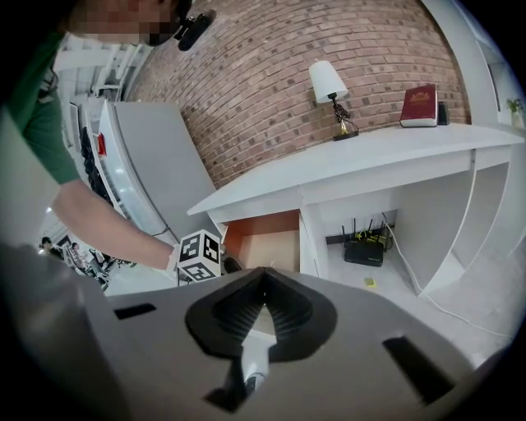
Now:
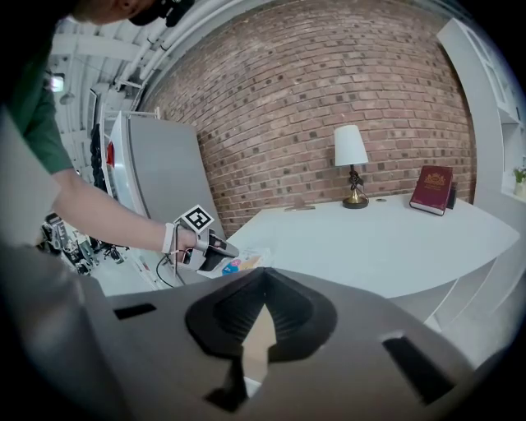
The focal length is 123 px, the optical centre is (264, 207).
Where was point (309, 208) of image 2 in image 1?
[300, 151]
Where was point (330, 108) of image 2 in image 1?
[303, 55]
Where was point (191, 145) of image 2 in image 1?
[177, 123]
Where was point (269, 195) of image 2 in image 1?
[259, 150]
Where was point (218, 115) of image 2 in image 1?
[197, 88]
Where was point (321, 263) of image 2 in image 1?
[312, 164]
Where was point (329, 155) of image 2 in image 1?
[311, 97]
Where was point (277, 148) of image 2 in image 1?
[258, 101]
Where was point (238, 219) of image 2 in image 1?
hidden
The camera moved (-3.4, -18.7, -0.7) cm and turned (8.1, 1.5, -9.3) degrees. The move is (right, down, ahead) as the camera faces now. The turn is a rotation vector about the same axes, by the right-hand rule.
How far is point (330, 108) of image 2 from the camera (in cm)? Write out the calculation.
Match in image 1: (303, 55)
Lens distortion: too large to triangulate
Depth by eye ~ 52.6 cm
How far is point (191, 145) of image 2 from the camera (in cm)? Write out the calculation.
Match in image 1: (177, 123)
Lens distortion: too large to triangulate
Depth by eye ~ 77.8 cm
